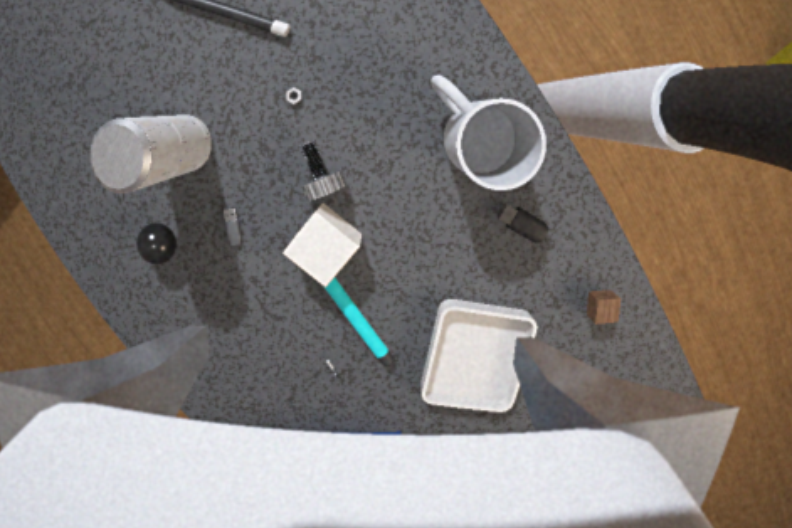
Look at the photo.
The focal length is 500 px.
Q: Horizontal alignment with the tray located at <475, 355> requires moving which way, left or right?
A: Right
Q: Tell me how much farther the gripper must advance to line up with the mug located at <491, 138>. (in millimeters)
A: 318mm
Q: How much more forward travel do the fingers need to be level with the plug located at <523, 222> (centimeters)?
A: 31cm
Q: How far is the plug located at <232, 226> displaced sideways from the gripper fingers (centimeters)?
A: 14cm left
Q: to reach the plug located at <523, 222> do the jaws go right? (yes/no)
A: Yes
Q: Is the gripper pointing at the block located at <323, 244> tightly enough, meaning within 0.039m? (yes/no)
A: No
